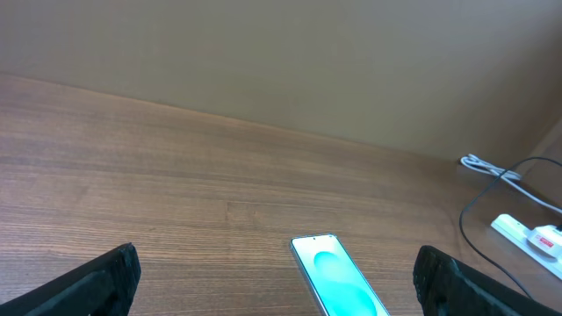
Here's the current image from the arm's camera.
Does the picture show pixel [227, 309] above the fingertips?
No.
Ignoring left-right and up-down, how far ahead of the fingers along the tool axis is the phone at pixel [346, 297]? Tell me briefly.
0.135 m ahead.
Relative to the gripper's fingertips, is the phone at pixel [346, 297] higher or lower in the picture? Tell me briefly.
The phone at pixel [346, 297] is lower in the picture.
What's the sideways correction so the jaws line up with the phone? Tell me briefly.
For the phone: 0.070 m to the right.
